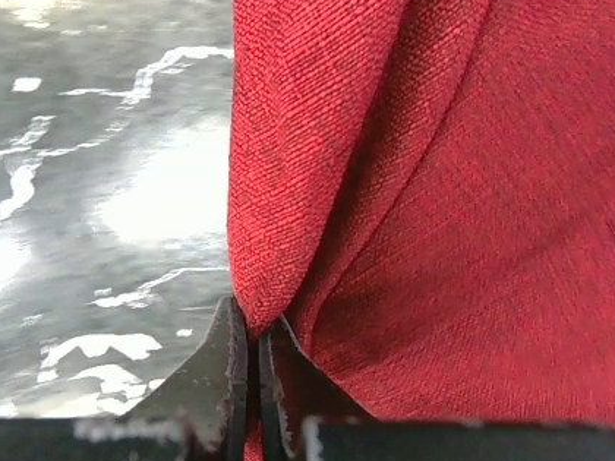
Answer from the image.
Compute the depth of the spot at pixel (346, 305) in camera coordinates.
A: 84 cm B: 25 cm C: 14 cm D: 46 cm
C
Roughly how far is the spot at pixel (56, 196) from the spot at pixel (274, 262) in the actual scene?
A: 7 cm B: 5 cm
A
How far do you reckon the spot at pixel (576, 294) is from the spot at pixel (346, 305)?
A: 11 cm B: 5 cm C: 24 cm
B
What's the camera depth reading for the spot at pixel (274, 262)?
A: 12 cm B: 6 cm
A
